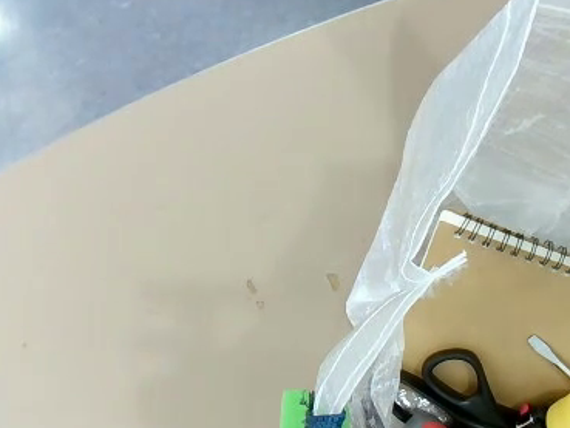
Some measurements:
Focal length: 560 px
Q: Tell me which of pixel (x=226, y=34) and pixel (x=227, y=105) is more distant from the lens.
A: Pixel (x=226, y=34)
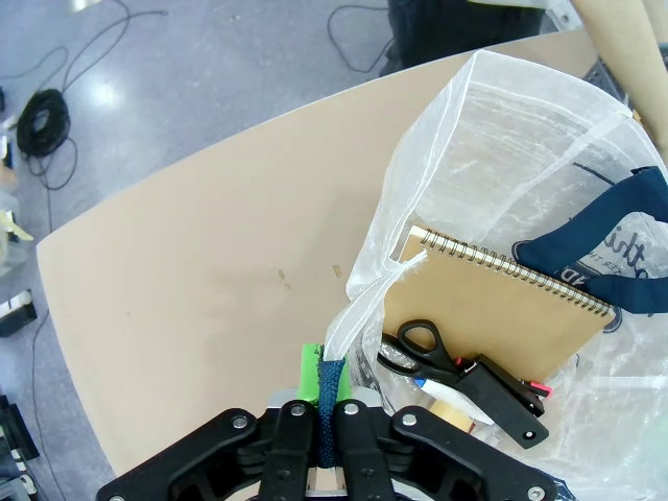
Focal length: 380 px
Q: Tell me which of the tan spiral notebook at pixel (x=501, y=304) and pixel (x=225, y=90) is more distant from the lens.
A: Pixel (x=225, y=90)
